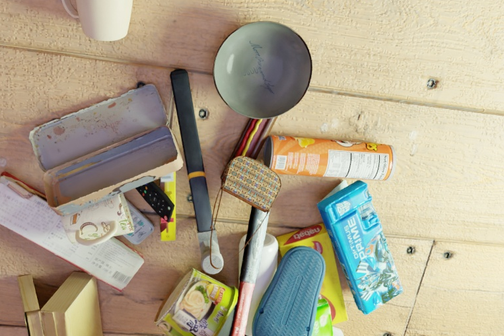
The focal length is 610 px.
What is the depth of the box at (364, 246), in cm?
108.4
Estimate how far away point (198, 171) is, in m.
0.948
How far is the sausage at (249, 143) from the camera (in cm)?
99.6
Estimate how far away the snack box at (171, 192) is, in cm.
100.0
